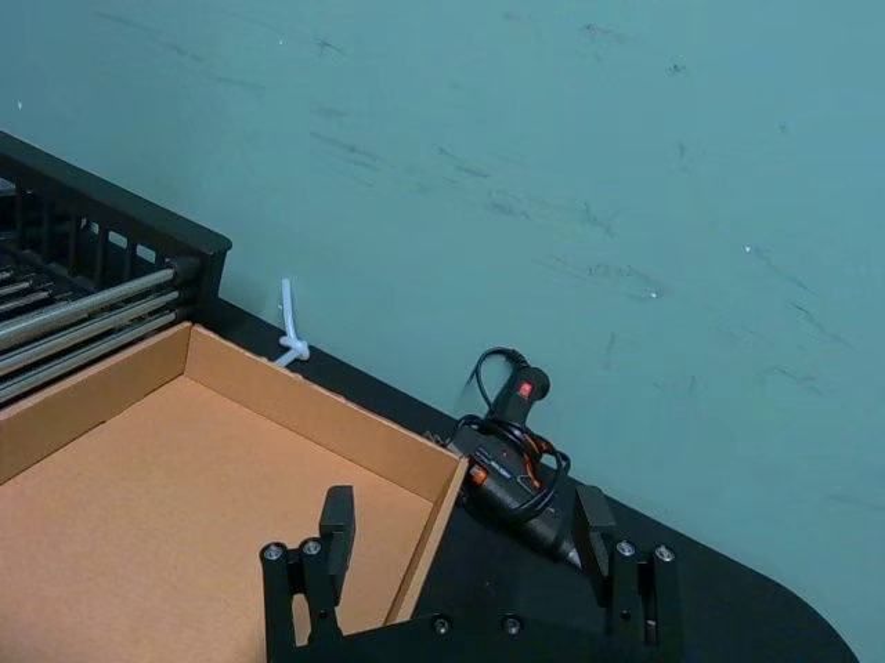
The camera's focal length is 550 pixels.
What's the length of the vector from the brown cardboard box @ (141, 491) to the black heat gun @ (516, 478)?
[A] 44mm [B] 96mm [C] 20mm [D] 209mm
[D]

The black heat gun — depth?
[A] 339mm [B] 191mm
[A]

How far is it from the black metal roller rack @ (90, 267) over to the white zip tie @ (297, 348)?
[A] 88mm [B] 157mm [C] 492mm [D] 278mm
[B]

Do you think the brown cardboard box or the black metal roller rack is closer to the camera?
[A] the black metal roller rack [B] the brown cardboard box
[B]

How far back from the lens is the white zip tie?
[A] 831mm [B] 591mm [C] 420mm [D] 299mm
[C]

